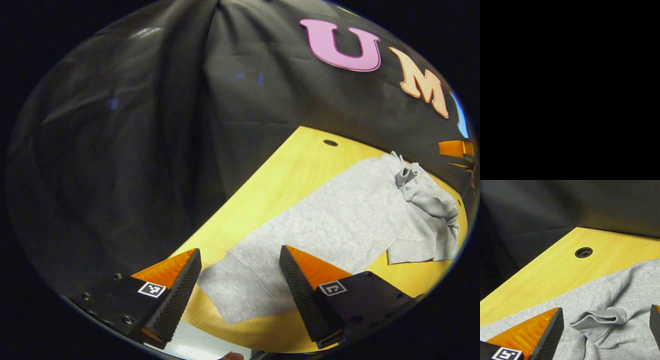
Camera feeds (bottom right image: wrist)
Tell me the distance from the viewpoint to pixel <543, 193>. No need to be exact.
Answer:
approximately 58 centimeters
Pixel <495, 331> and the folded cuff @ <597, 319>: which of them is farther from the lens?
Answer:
pixel <495, 331>
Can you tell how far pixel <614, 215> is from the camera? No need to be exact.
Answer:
approximately 48 centimeters
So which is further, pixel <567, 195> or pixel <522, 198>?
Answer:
pixel <522, 198>
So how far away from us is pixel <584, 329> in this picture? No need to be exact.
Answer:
approximately 28 centimeters
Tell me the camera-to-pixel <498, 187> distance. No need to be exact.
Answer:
approximately 63 centimeters
